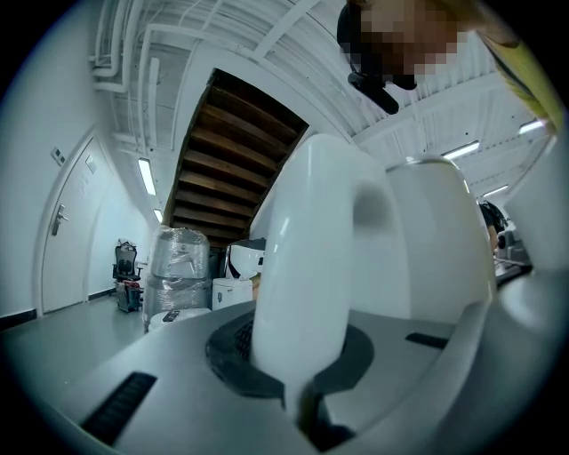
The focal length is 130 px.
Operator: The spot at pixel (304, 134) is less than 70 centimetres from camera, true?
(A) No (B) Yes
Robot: A
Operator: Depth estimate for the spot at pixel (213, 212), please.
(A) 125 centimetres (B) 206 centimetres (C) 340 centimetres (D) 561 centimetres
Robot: B
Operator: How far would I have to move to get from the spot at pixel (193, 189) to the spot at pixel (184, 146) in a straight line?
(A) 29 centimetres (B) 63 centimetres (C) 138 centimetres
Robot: B
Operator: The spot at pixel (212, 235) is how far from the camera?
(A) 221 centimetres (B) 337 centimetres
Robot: A
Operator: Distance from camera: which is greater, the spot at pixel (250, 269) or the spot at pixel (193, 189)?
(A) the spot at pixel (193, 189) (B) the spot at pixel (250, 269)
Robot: A
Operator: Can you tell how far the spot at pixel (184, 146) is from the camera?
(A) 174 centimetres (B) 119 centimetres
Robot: B
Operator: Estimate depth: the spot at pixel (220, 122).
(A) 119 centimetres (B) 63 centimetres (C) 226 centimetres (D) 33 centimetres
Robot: A
